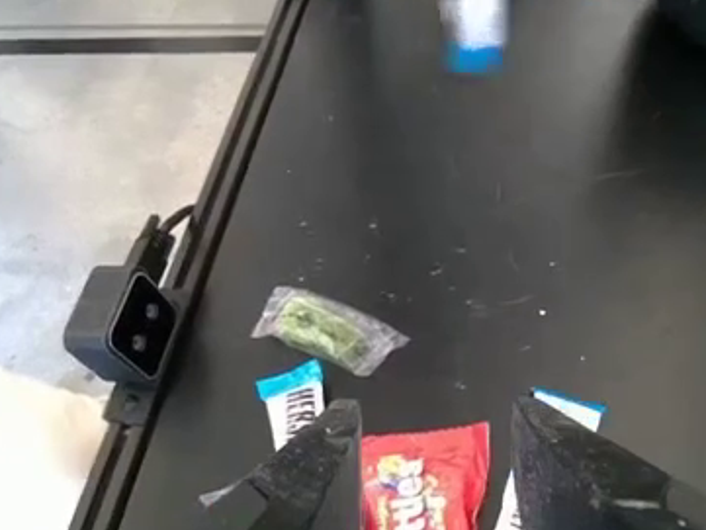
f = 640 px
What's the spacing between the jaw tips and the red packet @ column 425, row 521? approx. 16.2 cm
